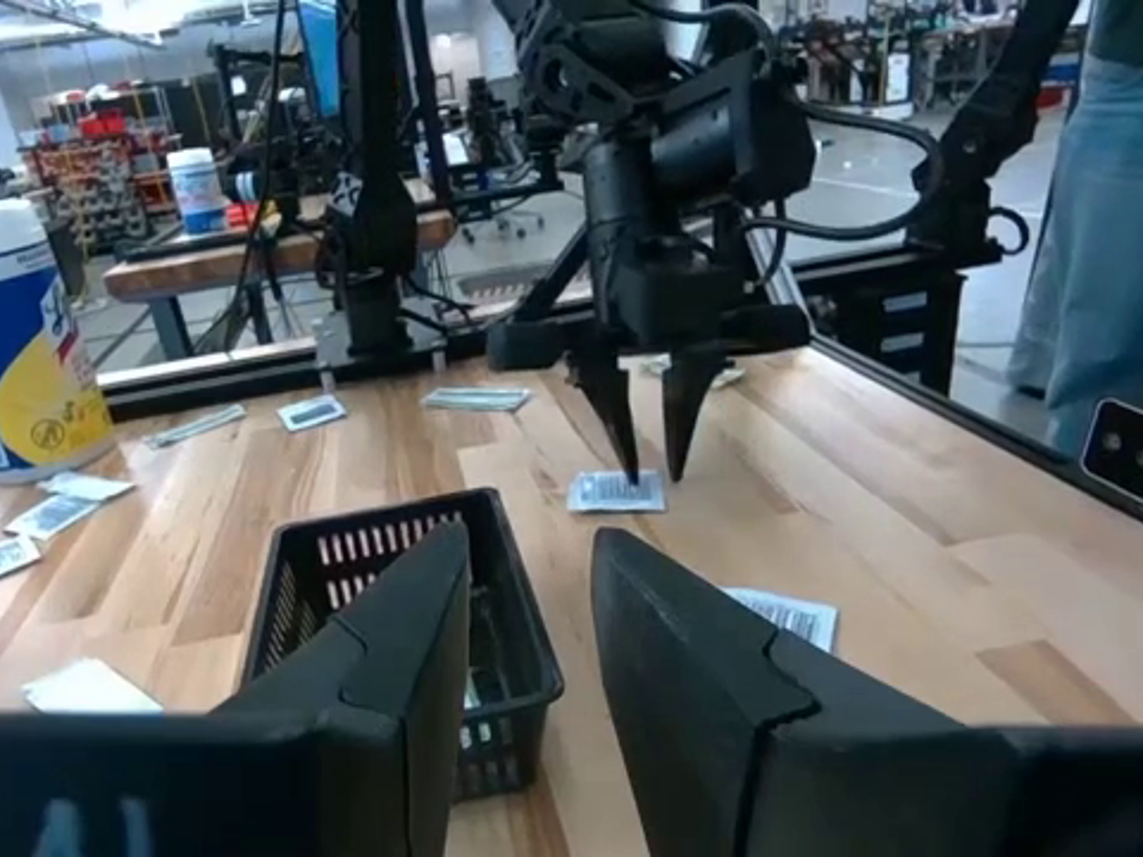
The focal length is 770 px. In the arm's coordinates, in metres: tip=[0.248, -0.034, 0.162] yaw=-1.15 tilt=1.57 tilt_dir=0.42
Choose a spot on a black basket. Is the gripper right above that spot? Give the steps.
Black basket: pixel (334, 551)
Going straight down, the gripper lands: below the picture
Offset right in the picture ≈ -0.100 m
Offset up in the picture ≈ 0.245 m
Picture right, in the arm's axes = (cos(yaw), sin(yaw)) = (cos(-1.15), sin(-1.15)) = (0.408, -0.913)
Picture up, in the arm's axes = (-sin(yaw), cos(yaw)) = (0.913, 0.408)
Move = offset right × picture right + offset up × picture up = -0.100 × (0.408, -0.913) + 0.245 × (0.913, 0.408) = (0.183, 0.191) m
Goal = tip + move = (0.248, -0.034) + (0.183, 0.191) = (0.431, 0.157) m
Distance to move = √(0.183² + 0.191²) = 0.265 m
Lined up (within 0.02 m)? 0.265 ≥ 0.02, so no
